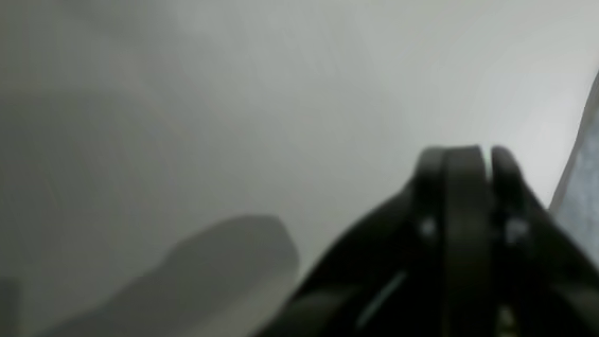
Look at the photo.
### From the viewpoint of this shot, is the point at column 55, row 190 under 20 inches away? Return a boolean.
True

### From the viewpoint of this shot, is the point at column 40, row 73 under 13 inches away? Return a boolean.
True

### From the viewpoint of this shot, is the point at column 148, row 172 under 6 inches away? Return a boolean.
False

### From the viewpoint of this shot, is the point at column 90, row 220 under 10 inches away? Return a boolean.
True

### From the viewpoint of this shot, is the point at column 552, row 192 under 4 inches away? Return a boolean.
False

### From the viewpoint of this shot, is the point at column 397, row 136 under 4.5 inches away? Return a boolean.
False

